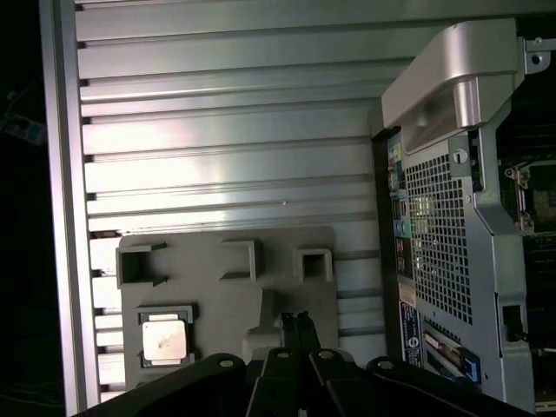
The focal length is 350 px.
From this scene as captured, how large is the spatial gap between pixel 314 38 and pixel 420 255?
0.241 meters

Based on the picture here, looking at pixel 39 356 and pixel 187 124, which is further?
pixel 39 356

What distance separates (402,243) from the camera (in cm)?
31.9

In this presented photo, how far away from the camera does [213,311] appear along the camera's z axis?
34.8cm

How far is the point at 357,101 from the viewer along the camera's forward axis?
35.5cm

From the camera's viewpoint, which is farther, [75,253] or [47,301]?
[47,301]

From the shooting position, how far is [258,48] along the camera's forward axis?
35.5 cm

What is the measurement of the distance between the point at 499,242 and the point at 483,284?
28 mm

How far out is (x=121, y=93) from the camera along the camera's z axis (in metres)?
0.356

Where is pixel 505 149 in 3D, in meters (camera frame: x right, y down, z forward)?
(0.226, -0.064, 0.336)

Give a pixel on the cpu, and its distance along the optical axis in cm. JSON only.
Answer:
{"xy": [164, 340], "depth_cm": 33.4}

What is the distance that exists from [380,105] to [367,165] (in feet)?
0.225

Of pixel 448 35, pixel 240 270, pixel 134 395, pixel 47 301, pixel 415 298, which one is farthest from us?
pixel 47 301

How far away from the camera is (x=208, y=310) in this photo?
0.348 metres

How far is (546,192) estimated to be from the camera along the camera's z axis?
336 mm

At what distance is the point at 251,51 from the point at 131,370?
349mm

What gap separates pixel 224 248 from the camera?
34.8cm

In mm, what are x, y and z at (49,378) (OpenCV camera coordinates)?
(-783, 565, 1178)

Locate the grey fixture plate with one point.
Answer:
(225, 287)
